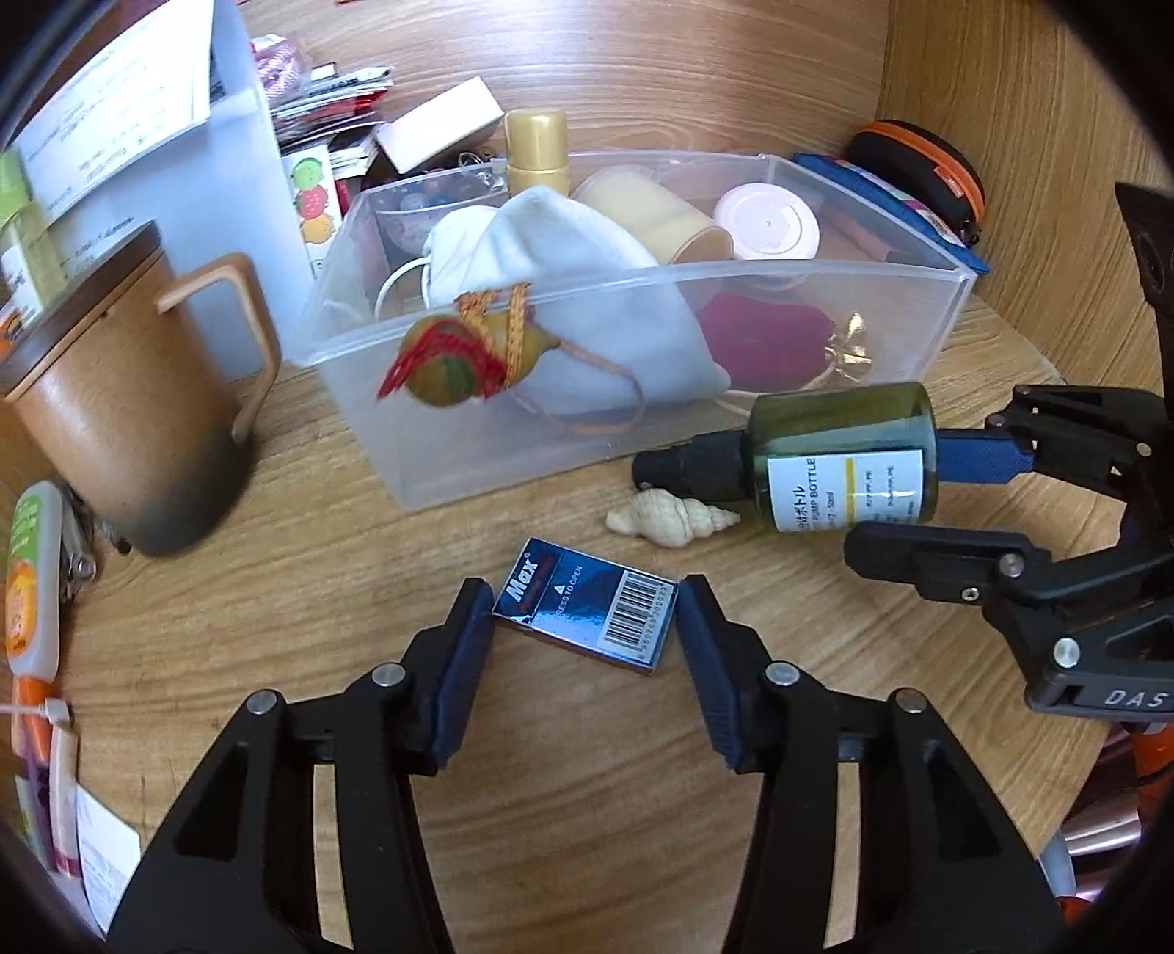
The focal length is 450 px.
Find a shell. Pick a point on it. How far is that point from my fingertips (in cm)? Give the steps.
Where the fingertips would meet: pixel (586, 592), depth ≈ 13.1 cm
Shell: pixel (672, 518), depth ≈ 13.6 cm
Ahead = object depth − fingertip depth = 13.6 − 13.1 = 0.5 cm
Right of the fingertips ≈ 2.6 cm
Down from the fingertips ≈ -2.1 cm
Total distance = √(ahead² + right² + down²) = √(0.5² + 2.6² + (-2.1)²) = 3.4 cm
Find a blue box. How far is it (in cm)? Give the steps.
Position in the image: (585, 613)
Edges: (507, 577), (668, 630)
Apparent size = √((668 − 507)² + (630 − 577)²) = 169 px
Physical size ≈ 4.7 cm
Depth = focal length × physical size ÷ apparent size = 450 × 4.7 ÷ 169 = 12.5 cm
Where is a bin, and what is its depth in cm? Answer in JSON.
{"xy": [470, 470], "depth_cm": 14.3}
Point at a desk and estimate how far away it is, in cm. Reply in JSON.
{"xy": [588, 793], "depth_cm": 9.4}
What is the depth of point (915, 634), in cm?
11.6
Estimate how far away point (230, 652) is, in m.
0.11
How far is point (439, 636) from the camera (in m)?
0.09
